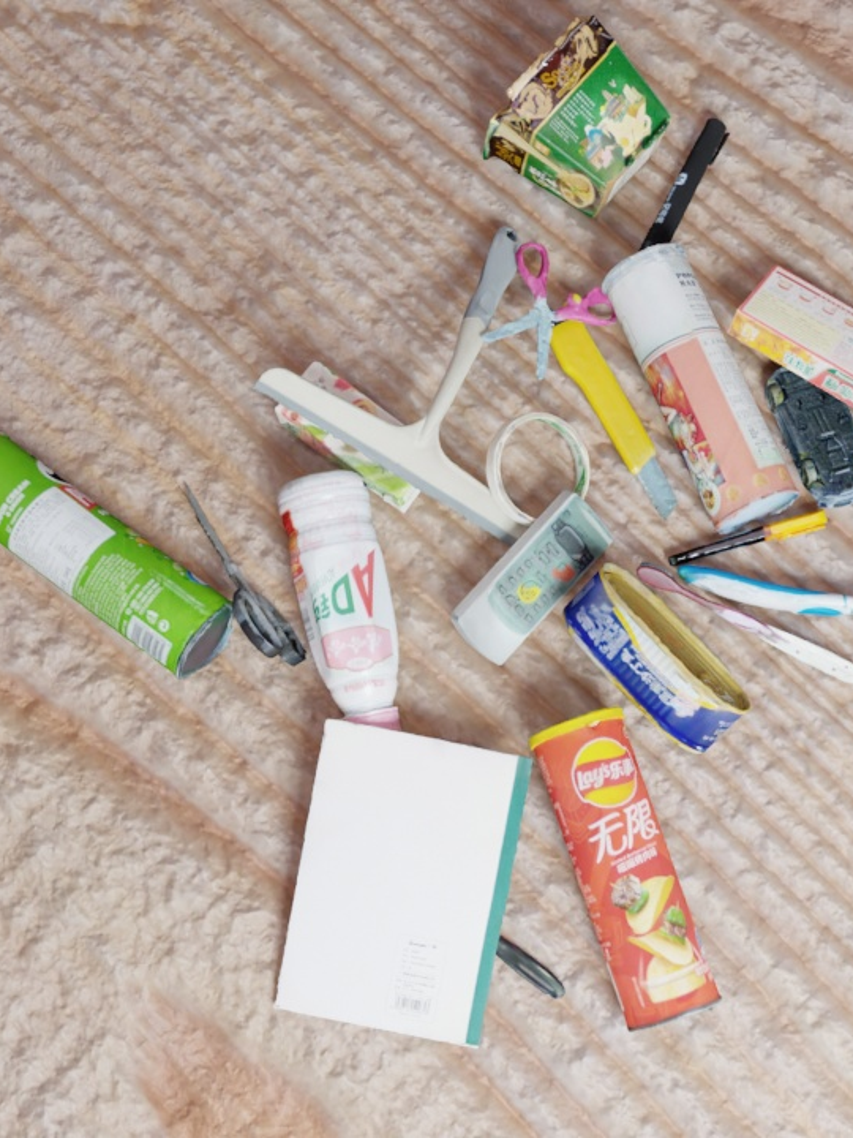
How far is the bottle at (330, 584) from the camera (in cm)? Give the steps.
Edges: (316, 474), (375, 726)
Physical size across the line of sight ≈ 19.0 cm
Size in the image = √((375 − 316)² + (726 − 474)²) = 259 px
Focal length ≈ 1450 px
Depth = focal length × physical size ÷ size in the image = 1450 × 19.0 ÷ 259 = 106.4 cm
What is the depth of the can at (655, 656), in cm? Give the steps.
Edges: (580, 587), (726, 731)
Physical size across the line of sight ≈ 14.7 cm
Size in the image = √((726 − 580)² + (731 − 587)²) = 205 px
Depth = focal length × physical size ÷ size in the image = 1450 × 14.7 ÷ 205 = 104.0 cm
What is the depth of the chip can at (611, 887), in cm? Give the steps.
Edges: (574, 716), (677, 1017)
Physical size across the line of sight ≈ 22.2 cm
Size in the image = √((677 − 574)² + (1017 − 716)²) = 318 px
Depth = focal length × physical size ÷ size in the image = 1450 × 22.2 ÷ 318 = 101.2 cm
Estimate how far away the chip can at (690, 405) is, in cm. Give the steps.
Edges: (636, 252), (761, 517)
Physical size across the line of sight ≈ 22.1 cm
Size in the image = √((761 − 636)² + (517 − 252)²) = 293 px
Depth = focal length × physical size ÷ size in the image = 1450 × 22.1 ÷ 293 = 109.4 cm
